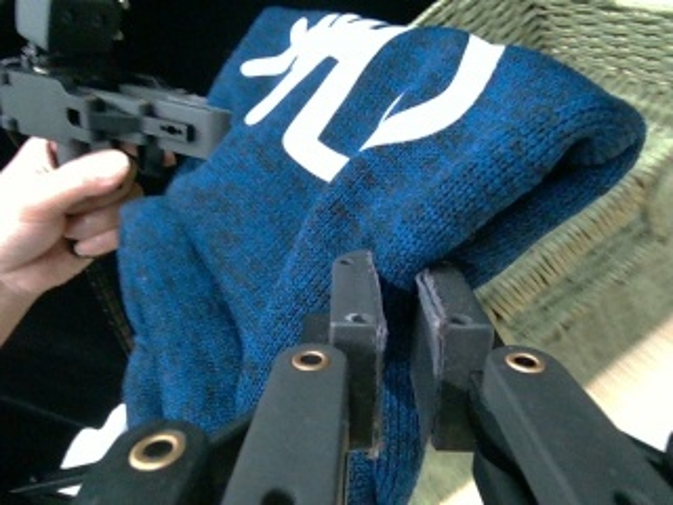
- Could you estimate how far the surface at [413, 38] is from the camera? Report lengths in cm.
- Around 16.1 centimetres.
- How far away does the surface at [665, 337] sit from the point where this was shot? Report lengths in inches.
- Depth: 9.9 inches.
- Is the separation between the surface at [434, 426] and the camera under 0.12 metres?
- Yes
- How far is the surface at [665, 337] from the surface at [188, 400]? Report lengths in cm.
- Somewhere around 25.9 centimetres.
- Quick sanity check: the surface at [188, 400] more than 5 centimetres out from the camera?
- Yes
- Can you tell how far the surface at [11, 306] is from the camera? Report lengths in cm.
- The surface at [11, 306] sits about 29.6 centimetres away.
